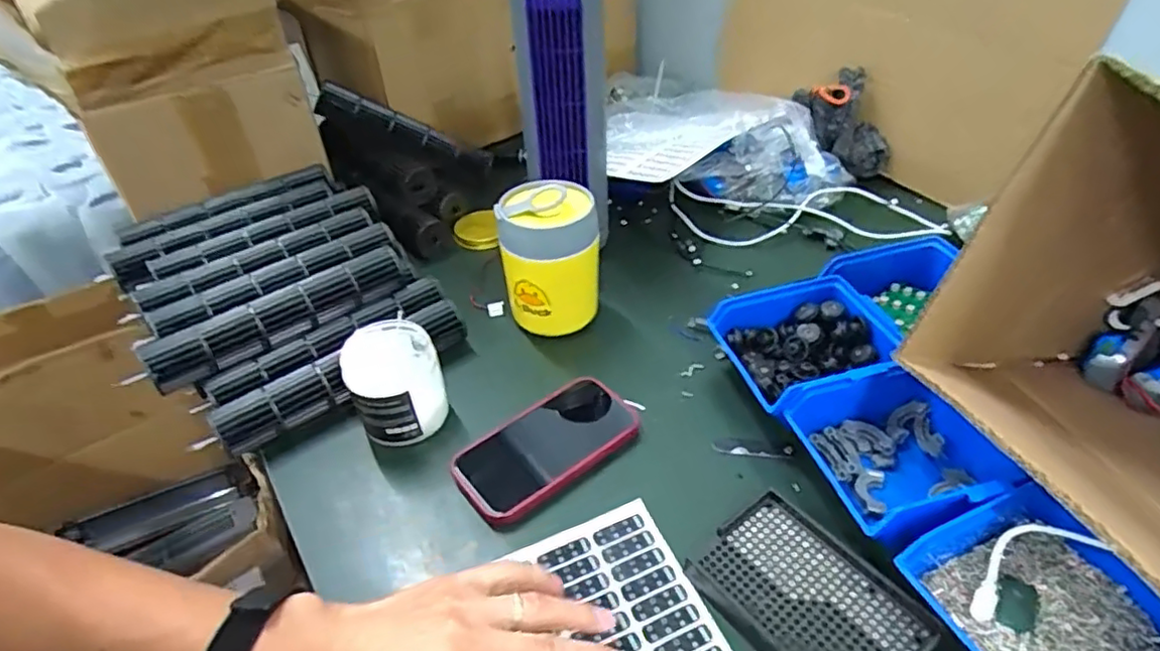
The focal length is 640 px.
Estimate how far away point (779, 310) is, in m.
0.52
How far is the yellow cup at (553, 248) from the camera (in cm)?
61.8
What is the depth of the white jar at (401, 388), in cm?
54.3
